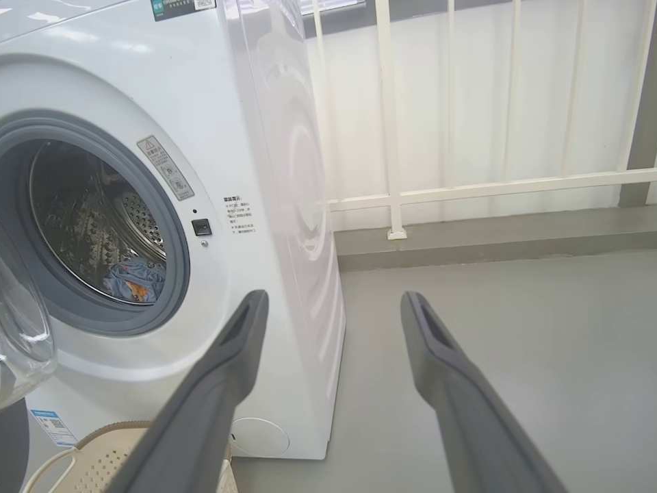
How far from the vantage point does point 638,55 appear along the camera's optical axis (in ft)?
3.77

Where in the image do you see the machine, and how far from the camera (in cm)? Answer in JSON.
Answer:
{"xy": [270, 137], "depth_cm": 43.7}

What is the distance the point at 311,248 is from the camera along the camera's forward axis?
61.0 cm

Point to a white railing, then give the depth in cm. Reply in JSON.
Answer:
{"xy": [503, 185], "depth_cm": 129.2}

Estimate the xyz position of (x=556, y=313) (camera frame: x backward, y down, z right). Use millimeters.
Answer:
(-909, 184, 623)

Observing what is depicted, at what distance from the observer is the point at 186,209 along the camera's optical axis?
436 millimetres

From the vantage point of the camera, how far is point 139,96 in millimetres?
369

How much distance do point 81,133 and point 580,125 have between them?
150.7 cm

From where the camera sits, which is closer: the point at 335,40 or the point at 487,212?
the point at 335,40

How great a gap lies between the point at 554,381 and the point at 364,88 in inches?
44.30

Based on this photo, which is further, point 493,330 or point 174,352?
point 493,330

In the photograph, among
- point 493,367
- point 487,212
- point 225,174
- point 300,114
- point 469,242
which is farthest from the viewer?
point 487,212

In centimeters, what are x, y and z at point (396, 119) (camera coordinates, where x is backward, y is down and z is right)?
(-132.9, -48.6, 25.5)

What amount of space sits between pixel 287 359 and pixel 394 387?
0.37 meters

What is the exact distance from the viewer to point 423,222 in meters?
1.49

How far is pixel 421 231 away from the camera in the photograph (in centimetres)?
141.9

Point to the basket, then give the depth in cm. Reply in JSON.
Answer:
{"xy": [113, 452], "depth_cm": 56.3}

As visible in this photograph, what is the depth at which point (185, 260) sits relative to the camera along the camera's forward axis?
0.47m

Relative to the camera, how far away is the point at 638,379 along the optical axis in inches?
26.12

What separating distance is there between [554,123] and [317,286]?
3.849 ft
